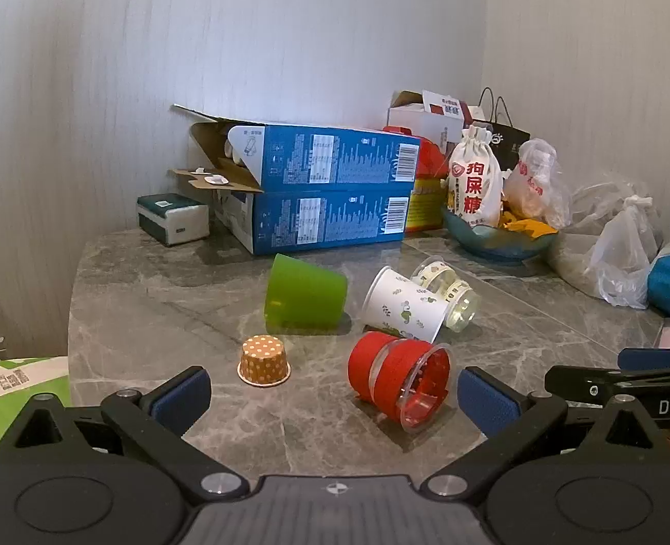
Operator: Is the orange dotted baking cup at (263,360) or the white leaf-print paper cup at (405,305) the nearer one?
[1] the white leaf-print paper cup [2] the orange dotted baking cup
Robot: 2
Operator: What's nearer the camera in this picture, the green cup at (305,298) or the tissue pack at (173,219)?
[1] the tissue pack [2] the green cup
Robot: 2
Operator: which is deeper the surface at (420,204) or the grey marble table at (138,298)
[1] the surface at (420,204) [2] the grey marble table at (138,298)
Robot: 1
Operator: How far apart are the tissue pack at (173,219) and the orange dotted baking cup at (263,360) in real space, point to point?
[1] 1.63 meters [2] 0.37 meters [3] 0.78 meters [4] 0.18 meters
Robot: 2
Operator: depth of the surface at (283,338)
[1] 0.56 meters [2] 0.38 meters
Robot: 2
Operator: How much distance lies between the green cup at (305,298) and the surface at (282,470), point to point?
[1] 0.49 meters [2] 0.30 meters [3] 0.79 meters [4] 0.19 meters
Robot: 4
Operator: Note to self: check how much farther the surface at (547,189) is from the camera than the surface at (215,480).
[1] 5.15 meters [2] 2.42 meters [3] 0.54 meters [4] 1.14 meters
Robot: 3
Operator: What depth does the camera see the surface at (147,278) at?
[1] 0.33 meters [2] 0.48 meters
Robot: 2
